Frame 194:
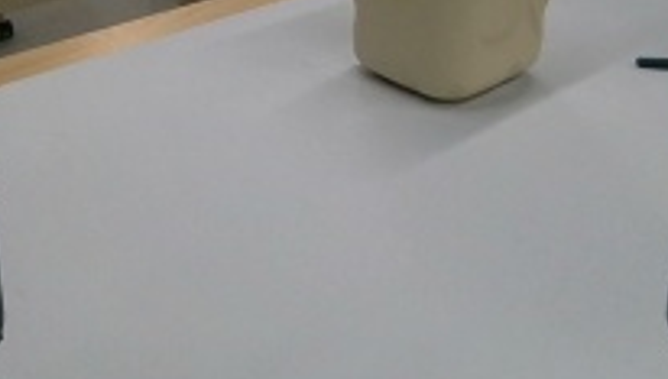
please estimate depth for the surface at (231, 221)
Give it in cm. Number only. 28.1
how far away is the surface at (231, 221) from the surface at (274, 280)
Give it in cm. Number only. 4.0
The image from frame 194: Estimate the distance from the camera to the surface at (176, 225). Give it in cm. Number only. 27.8
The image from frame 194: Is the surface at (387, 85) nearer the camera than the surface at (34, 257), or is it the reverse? surface at (34, 257)
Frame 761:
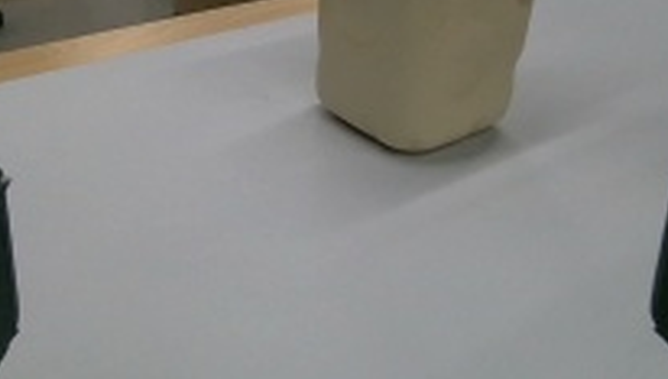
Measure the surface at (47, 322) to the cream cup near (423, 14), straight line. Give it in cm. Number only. 19.2
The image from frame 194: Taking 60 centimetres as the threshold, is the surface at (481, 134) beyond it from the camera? No.
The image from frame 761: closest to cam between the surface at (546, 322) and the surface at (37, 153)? surface at (546, 322)
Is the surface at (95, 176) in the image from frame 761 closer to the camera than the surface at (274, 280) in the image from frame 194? No.
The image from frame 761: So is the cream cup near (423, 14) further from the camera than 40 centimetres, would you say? No.
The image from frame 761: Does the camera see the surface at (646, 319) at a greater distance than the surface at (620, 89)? No.
